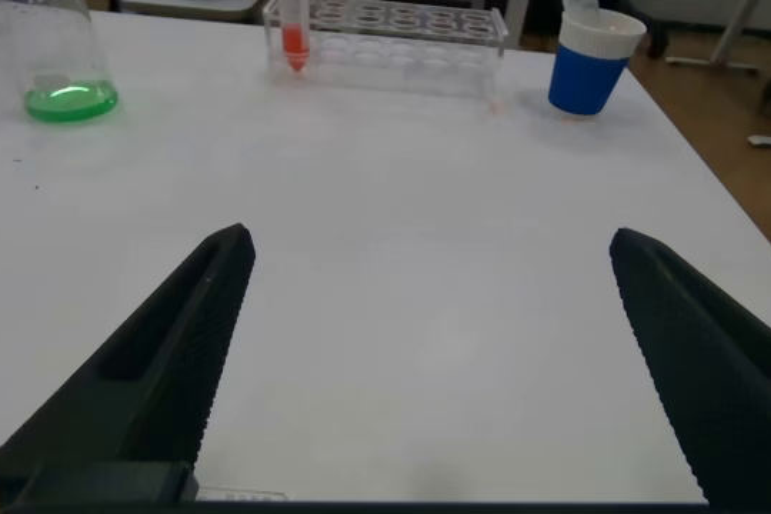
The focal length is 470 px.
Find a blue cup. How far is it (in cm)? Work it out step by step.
Position in the image: (598, 37)
Edges: (557, 55), (623, 68)
Span in pixels = √((623 − 557)² + (68 − 55)²) = 67 px
Actual span ≈ 6.3 cm
Depth = focal length × actual span ÷ span in pixels = 470 × 6.3 ÷ 67 = 44.2 cm
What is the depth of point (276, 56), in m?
0.500
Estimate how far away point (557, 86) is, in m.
0.483
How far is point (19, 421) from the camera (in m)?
0.218
